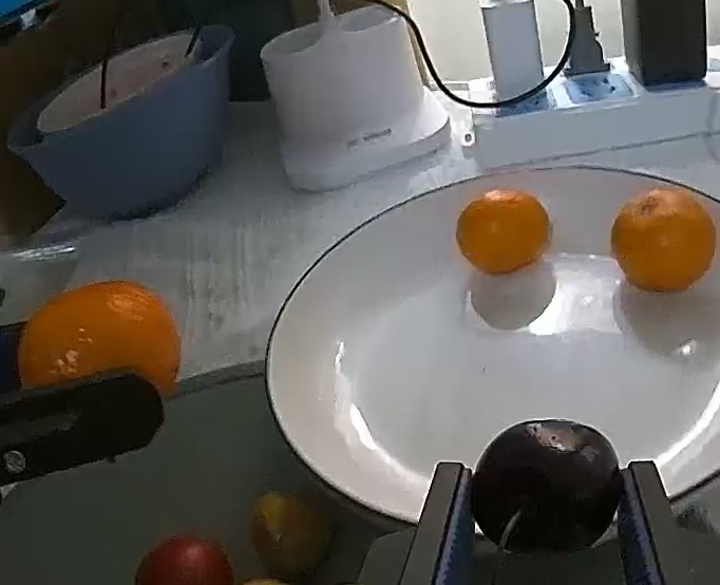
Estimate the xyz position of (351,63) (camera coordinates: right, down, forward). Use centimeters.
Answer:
(-1.0, -13.4, 37.1)

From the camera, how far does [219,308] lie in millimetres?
308

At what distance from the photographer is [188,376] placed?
0.911ft

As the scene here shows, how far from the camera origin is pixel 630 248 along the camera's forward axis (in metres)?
0.215

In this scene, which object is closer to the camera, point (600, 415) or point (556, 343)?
point (600, 415)

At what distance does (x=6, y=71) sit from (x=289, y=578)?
40.6 centimetres

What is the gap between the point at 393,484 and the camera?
0.186 m

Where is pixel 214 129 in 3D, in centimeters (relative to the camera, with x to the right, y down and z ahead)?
(-9.6, -10.1, 40.0)

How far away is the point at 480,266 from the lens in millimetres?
254

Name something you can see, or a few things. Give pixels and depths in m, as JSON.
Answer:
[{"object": "dark cherry", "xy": [546, 484], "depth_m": 0.105}, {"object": "white plate", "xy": [340, 464], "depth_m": 0.182}]

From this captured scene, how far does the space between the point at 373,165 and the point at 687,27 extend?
187 mm

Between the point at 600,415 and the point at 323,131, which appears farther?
the point at 323,131

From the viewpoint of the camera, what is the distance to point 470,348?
228 mm

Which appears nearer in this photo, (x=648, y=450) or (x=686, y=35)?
(x=648, y=450)

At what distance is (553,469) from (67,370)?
11.3 cm

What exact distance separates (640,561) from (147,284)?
1.015ft

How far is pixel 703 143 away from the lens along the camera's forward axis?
0.301m

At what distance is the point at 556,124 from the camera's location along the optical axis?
0.317m
